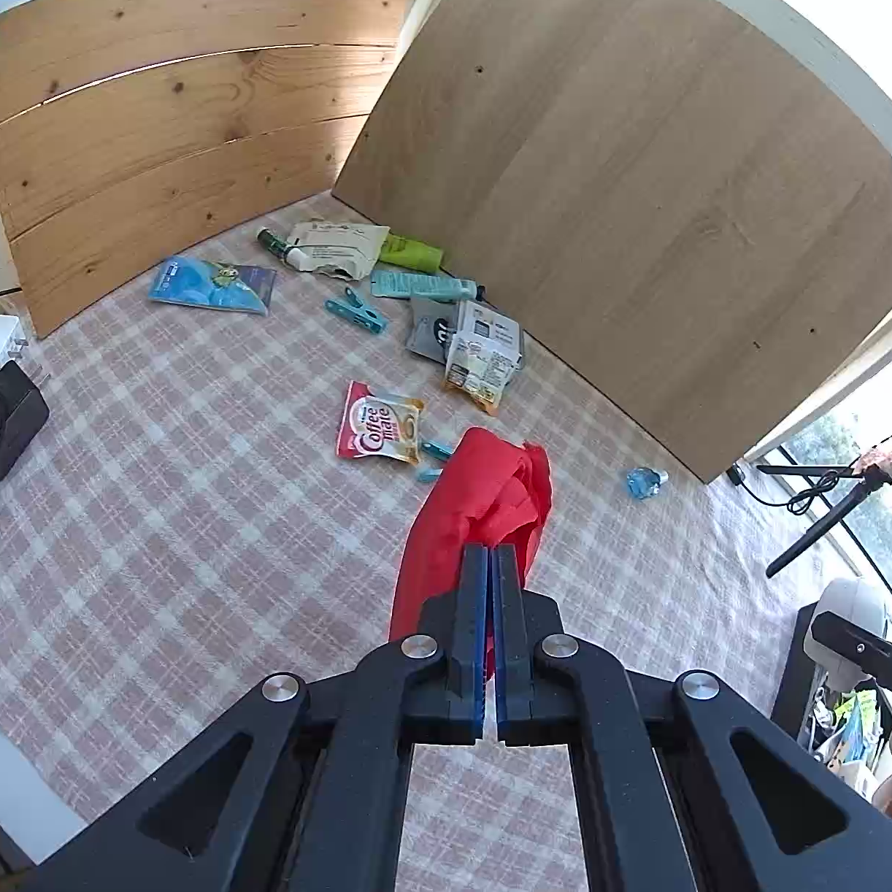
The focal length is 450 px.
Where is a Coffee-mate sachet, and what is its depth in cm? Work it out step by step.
Position in the image: (380, 422)
Edges: (342, 419), (420, 427)
Span in the image = √((420 - 342)² + (427 - 419)²) = 78 px
True span ≈ 5.6 cm
Distance = focal length × true span / span in the image = 450 × 5.6 / 78 = 32.3 cm
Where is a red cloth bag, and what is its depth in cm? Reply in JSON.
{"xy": [474, 520], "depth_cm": 13.2}
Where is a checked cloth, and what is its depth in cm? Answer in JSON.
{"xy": [156, 498], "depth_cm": 21.5}
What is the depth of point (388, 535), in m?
0.279
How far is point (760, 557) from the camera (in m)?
0.450
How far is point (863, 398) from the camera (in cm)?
46.5
